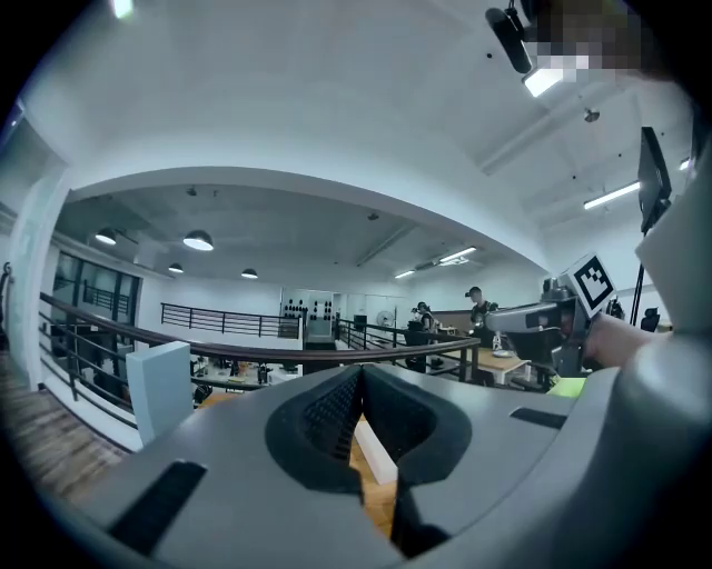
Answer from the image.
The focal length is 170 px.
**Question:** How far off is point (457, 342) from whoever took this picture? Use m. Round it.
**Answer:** I'd say 1.30 metres.

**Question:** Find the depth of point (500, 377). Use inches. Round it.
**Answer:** Depth: 45 inches.

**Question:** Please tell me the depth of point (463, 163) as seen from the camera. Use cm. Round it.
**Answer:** 180 centimetres from the camera.

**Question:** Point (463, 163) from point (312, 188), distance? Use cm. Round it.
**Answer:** Approximately 213 centimetres.

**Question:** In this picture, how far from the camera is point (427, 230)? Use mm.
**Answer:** Close to 4064 millimetres.

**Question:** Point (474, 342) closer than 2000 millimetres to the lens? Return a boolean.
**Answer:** True

